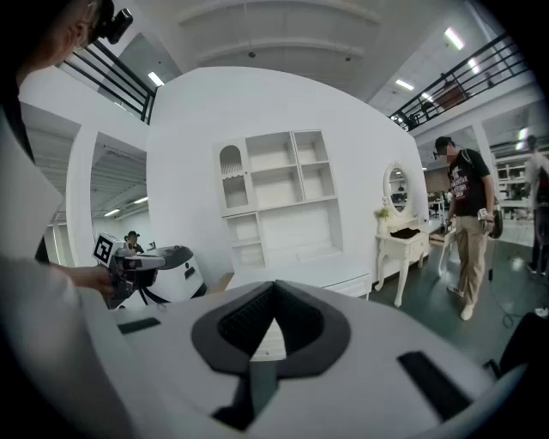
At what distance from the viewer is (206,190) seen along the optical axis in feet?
4.093

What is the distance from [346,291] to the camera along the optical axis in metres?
0.694

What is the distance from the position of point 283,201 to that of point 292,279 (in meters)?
0.725

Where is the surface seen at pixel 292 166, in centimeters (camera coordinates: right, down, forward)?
(16.0, -43.5, 103.3)

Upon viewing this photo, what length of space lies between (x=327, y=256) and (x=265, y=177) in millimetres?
937

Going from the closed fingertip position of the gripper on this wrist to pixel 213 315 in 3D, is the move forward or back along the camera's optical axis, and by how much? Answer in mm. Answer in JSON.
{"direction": "back", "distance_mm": 55}

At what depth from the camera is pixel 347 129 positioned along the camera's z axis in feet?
3.974

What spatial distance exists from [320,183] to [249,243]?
2.957 feet

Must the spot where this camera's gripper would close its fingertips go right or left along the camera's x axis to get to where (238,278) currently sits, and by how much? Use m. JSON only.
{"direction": "left", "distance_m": 0.284}

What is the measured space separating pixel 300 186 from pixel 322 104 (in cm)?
116.5

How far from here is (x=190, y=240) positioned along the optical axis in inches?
50.81

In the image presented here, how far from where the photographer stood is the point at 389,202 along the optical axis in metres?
1.231

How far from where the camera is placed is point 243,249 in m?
1.291

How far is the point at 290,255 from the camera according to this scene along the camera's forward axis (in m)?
1.266

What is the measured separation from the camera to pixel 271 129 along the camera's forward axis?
47.15 inches

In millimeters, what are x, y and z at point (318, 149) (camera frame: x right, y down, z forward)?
(433, -667, 1127)

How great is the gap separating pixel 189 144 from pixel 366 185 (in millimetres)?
2067

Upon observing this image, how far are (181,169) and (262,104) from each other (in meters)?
1.173

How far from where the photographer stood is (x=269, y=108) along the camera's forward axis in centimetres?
117.8

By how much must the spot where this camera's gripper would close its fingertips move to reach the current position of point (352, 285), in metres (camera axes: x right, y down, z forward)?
(0.500, 0.365, 0.585)

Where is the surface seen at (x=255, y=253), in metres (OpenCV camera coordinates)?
(-0.190, 0.355, 1.294)

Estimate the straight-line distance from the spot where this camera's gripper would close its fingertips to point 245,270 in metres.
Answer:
1.108
